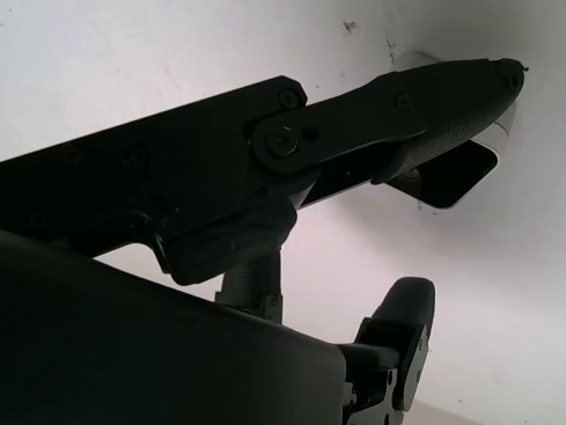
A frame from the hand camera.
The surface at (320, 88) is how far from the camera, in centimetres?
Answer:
Close to 18.0 cm.
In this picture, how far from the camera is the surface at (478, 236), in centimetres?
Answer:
It's roughly 21.4 cm from the lens.
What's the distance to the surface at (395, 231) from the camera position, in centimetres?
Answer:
The surface at (395, 231) sits about 24.3 cm away.
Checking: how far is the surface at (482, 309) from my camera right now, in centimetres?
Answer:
Around 27.1 cm.
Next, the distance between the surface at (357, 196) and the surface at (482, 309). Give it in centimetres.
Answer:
That's roughly 11.7 cm.
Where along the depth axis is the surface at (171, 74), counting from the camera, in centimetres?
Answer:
Roughly 21.4 cm from the viewpoint.
